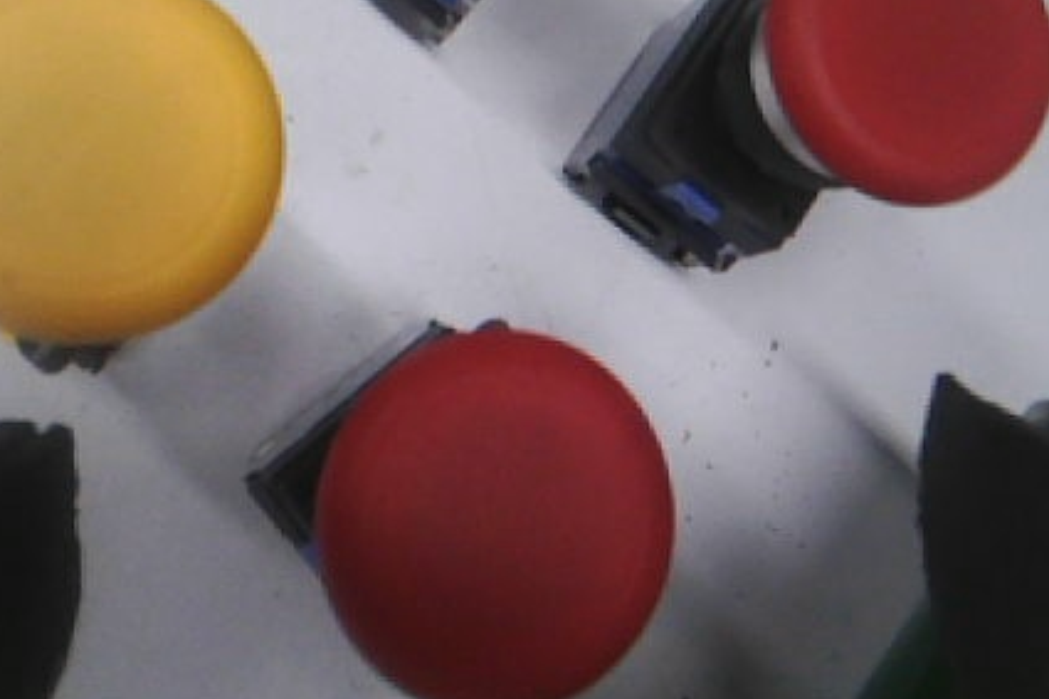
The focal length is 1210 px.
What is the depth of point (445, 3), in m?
0.190
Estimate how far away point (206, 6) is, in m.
0.126
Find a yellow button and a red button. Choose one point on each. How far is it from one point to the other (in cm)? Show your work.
Yellow button: pixel (82, 117), depth ≈ 11.9 cm
Red button: pixel (492, 507), depth ≈ 12.5 cm
Offset across the image ≈ 5.6 cm
Depth offset = 12.5 - 11.9 = 0.6 cm
Straight-line distance = √(offset across the image² + depth offset²) = √(5.6² + 0.6²) = 5.6 cm
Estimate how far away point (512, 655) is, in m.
0.123
